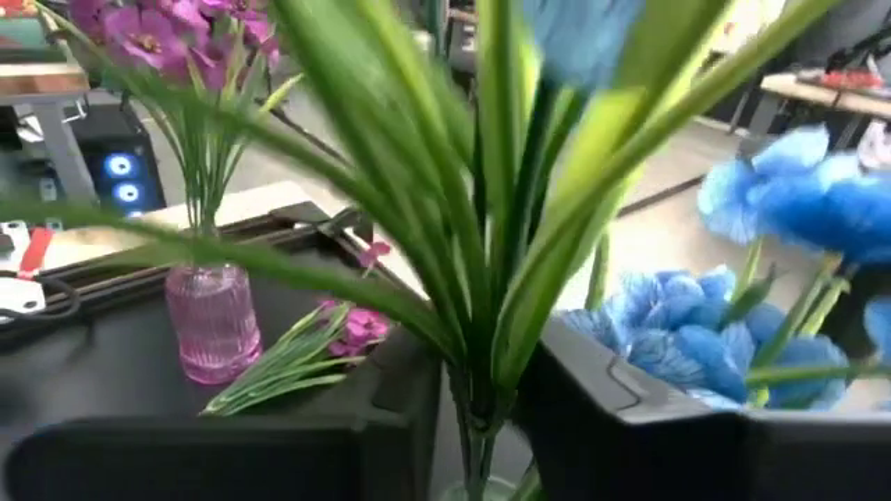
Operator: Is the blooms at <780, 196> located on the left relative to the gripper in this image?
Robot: No
